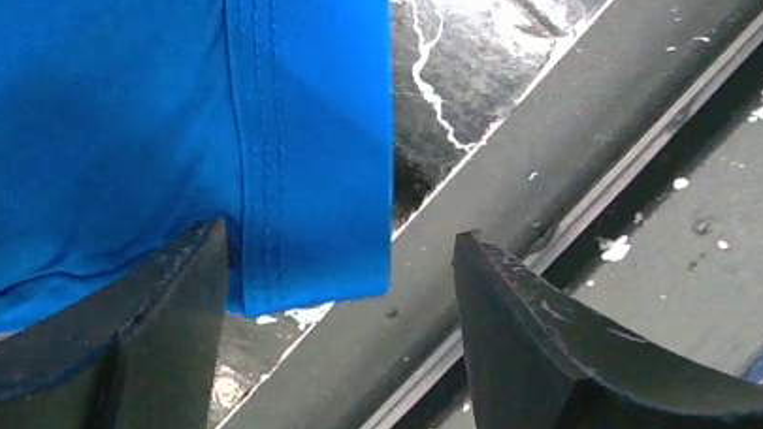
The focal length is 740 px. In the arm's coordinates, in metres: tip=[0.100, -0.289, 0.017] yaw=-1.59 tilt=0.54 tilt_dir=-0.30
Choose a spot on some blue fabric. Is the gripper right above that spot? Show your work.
Blue fabric: at (46, 49)
Spot straight below the gripper: (343, 246)
Offset right in the image ~ -0.052 m
Offset up in the image ~ 0.042 m
Image right, in the arm's axes = (cos(yaw), sin(yaw)) = (cos(-1.59), sin(-1.59)) = (-0.019, -1.000)
Image up, in the arm's axes = (-sin(yaw), cos(yaw)) = (1.000, -0.019)
Move = offset right * image right + offset up * image up = -0.052 * (-0.019, -1.000) + 0.042 * (1.000, -0.019) = (0.043, 0.051) m
Target = tip + move = (0.100, -0.289) + (0.043, 0.051) = (0.143, -0.238) m
Length of the move = sqrt(0.043**2 + 0.051**2) = 0.067 m
Lined up (within 0.02 m)? 0.067 >= 0.02, so no
